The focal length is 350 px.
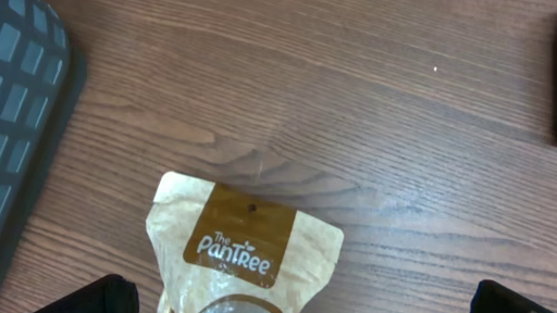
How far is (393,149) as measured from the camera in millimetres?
296

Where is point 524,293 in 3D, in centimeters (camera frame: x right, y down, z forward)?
(19.8, 11.0, 26.5)

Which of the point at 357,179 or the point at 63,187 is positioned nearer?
the point at 357,179

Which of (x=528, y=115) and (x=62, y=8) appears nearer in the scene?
(x=528, y=115)

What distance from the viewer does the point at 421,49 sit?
0.307 meters

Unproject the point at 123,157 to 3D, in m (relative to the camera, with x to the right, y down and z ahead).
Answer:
(-0.137, 0.001, 0.321)

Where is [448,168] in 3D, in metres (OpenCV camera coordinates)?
(0.143, 0.010, 0.288)

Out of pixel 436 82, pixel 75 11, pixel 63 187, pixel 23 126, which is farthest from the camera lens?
pixel 75 11

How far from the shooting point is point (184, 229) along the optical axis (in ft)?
0.859

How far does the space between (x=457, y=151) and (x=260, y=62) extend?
7.39 inches

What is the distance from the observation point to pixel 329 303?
281 mm

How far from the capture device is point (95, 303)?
82mm

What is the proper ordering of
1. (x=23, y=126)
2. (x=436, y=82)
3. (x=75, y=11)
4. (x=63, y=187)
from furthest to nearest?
(x=75, y=11) → (x=63, y=187) → (x=436, y=82) → (x=23, y=126)

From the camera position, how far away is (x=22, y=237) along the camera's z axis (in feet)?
1.047

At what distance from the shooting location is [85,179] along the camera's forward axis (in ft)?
1.055

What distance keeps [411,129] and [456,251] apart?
0.107 metres

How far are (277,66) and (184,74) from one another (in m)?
0.085

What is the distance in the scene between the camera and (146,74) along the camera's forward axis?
13.08 inches

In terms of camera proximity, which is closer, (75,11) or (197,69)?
(197,69)

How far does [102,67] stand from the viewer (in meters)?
0.338

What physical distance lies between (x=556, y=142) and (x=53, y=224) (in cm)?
43.7

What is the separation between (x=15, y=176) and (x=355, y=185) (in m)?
0.264

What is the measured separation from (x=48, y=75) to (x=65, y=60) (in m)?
0.022
